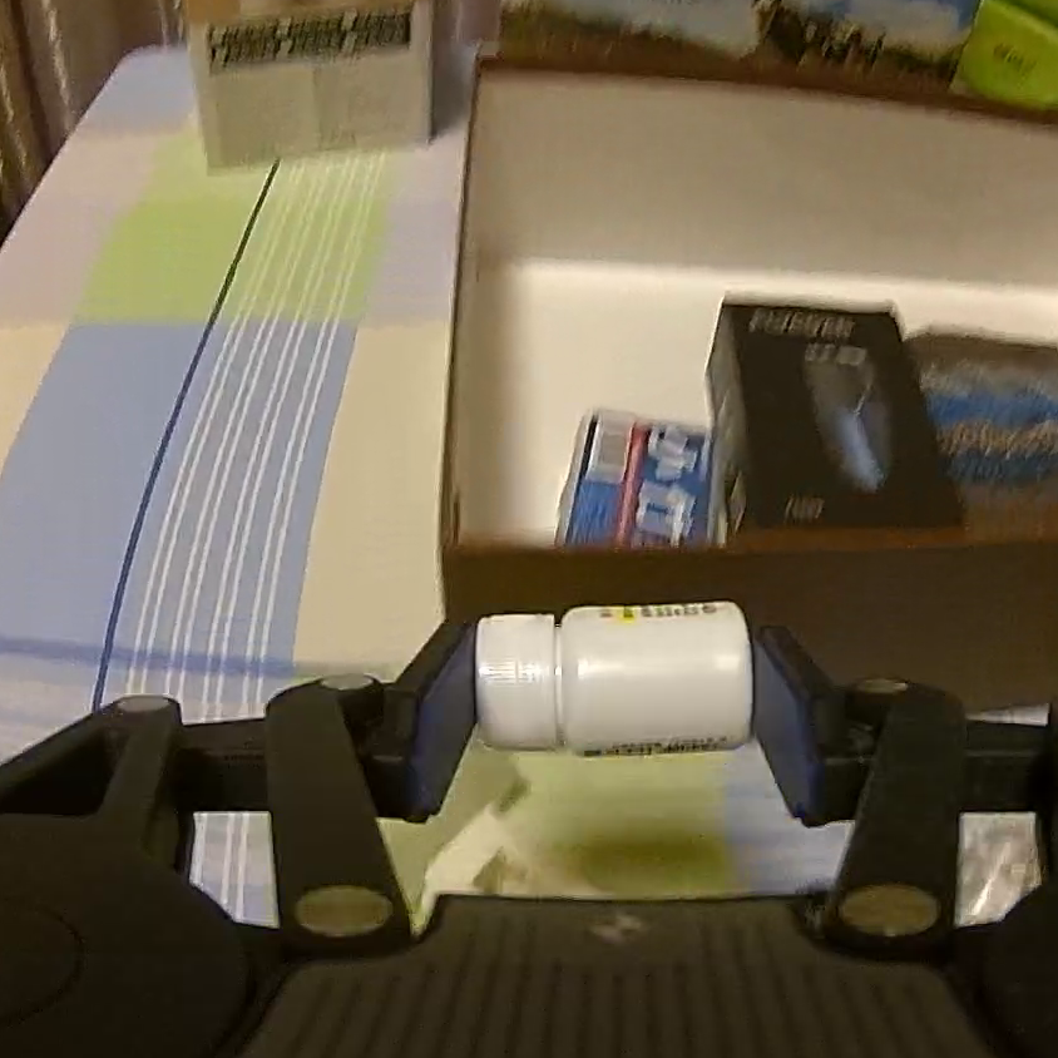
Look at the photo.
Against the white bottle, in depth from the camera, the brown box @ (633, 199) is farther.
The brown box @ (633, 199) is the target; the vertical direction the white bottle needs to travel in the image is up.
